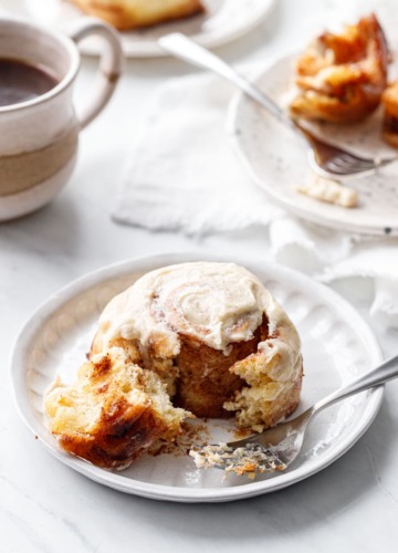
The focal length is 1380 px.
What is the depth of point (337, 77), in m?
0.779
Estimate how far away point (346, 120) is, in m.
0.794
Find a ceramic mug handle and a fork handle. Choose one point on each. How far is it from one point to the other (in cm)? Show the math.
Ceramic mug handle: pixel (104, 68), depth ~ 75.7 cm
Fork handle: pixel (221, 70), depth ~ 80.1 cm
Offset across the image ~ 6.5 cm
Depth offset = 80.1 - 75.7 = 4.4 cm
Distance = sqrt(offset across the image**2 + depth offset**2) = sqrt(6.5**2 + 4.4**2) = 7.8 cm
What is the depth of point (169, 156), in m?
0.782
